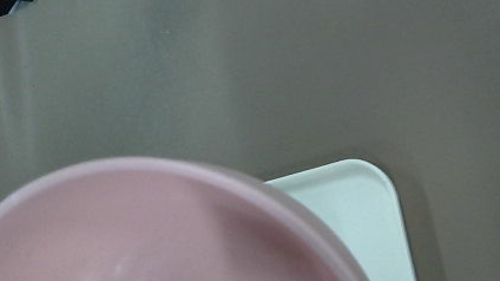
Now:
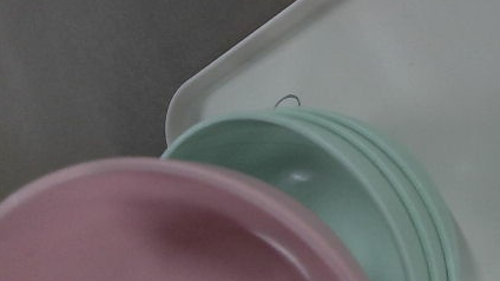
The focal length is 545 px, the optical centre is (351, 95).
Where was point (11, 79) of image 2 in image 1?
[28, 163]
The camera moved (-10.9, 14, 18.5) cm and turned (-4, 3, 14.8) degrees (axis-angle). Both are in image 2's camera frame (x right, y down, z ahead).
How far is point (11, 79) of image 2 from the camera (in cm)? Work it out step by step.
Match in image 1: (28, 163)
Lens distortion: small
Corrected for the turn = (28, 163) rotated by (4, -3, -14.8) degrees = (17, 212)
Shift in y = 212 − 79 = 133 px
Pixels from centre = 212 − 95 = 117 px
Depth = (focal length × move down − pixels from centre × move ahead) ÷ shift = (545 × 14 − 117 × 18.5) ÷ 133 = (7630 − 2164.5) ÷ 133 = 5465.5 ÷ 133 = 41.1 cm
